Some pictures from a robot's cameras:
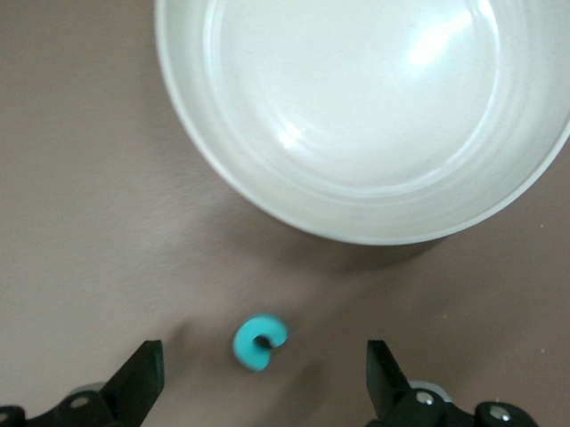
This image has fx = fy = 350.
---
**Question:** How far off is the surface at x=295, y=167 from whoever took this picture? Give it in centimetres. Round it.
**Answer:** 17 cm

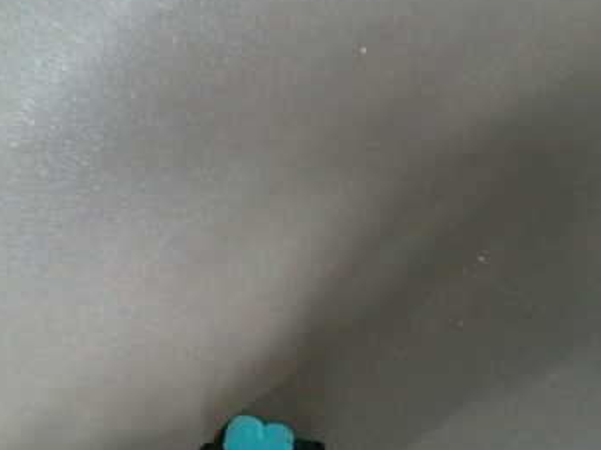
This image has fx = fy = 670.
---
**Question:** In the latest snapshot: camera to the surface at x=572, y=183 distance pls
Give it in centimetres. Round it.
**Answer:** 15 cm

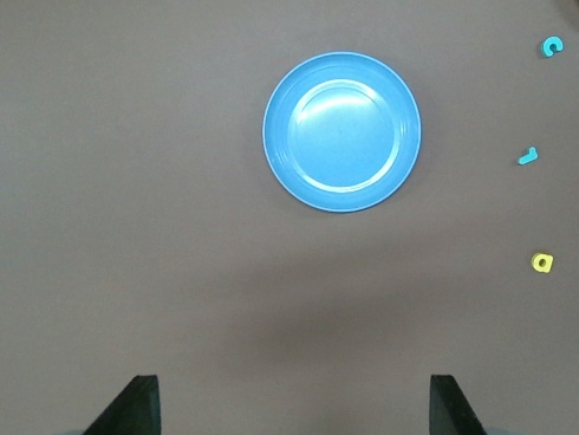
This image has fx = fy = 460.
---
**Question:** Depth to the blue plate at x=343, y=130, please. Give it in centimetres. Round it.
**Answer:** 58 cm

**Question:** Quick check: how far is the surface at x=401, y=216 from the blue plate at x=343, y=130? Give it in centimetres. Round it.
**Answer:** 14 cm

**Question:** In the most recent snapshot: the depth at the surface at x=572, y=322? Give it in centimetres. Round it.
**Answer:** 61 cm

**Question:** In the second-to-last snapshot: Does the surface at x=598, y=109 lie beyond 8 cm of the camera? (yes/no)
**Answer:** Yes

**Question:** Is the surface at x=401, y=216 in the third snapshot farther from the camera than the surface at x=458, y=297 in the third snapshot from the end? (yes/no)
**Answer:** Yes

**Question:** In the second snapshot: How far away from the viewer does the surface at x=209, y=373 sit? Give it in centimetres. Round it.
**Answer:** 15 cm

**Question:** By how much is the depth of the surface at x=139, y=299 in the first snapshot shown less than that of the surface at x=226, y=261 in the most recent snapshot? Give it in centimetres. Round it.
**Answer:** 46 cm

